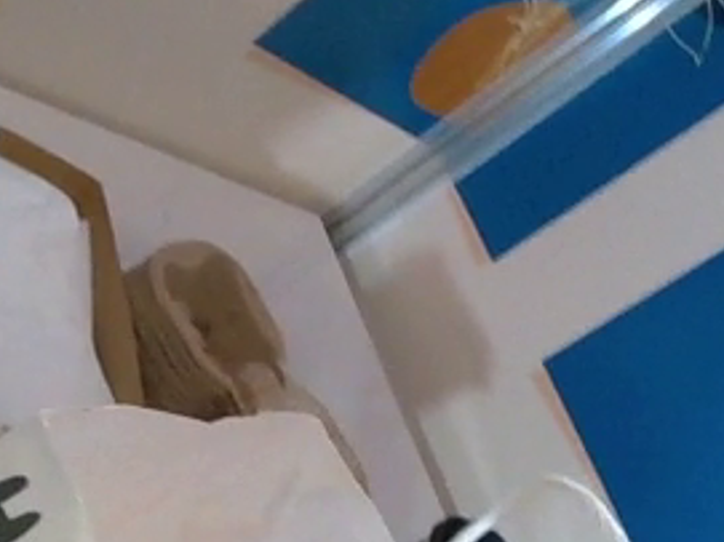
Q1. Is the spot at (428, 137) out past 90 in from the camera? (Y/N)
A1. N

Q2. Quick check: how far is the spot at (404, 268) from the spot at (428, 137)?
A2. Around 5.3 in, point to point.

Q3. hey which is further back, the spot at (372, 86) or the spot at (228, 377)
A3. Looks like the spot at (372, 86).

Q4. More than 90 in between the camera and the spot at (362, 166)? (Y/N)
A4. N

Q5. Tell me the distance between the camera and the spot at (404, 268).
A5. I'd say 42.1 in.

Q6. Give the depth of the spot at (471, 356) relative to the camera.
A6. It's 39.6 in away.

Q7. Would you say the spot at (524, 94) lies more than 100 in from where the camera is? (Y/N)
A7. N

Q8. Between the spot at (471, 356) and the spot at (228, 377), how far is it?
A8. Just about 16.2 in.

